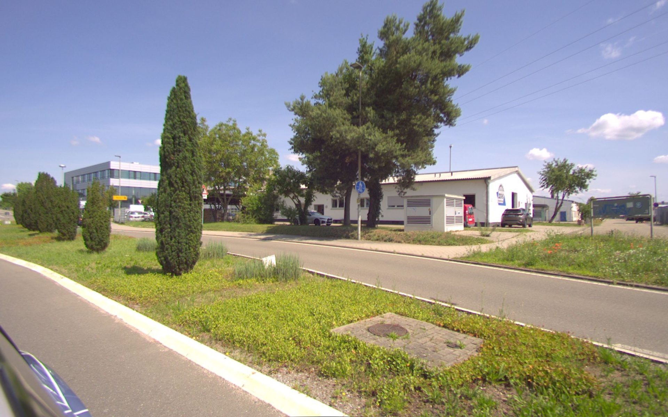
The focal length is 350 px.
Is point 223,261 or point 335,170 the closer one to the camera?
point 223,261

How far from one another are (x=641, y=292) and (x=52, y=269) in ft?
44.7

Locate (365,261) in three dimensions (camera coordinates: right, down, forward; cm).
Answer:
(109, 158, 1031)

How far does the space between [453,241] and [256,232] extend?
13884 millimetres

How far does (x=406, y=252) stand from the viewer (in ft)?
38.7

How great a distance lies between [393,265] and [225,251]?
524 centimetres

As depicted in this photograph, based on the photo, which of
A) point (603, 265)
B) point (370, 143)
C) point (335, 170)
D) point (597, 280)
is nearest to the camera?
point (597, 280)

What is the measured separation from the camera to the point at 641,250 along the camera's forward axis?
7.98m

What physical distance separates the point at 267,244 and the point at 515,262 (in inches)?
407

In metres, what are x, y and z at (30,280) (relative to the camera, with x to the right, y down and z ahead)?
(-6.82, 1.63, 7.94)

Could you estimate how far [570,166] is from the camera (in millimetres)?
39041

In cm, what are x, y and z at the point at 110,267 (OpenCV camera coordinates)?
(-569, 152, 903)

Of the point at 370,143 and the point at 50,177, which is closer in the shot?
the point at 370,143

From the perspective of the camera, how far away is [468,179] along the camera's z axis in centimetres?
3011

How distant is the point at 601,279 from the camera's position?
7.11 meters

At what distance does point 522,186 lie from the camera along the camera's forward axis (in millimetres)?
40199

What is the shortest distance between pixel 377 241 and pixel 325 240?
8.25 feet

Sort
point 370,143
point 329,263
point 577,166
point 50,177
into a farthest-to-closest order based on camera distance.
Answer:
1. point 577,166
2. point 50,177
3. point 370,143
4. point 329,263

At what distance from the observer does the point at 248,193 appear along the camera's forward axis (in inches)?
1188

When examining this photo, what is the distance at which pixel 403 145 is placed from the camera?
16792 millimetres

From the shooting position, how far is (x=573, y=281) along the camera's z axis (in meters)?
7.17

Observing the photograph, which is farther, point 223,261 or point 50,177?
point 50,177

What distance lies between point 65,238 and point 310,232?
40.0 ft
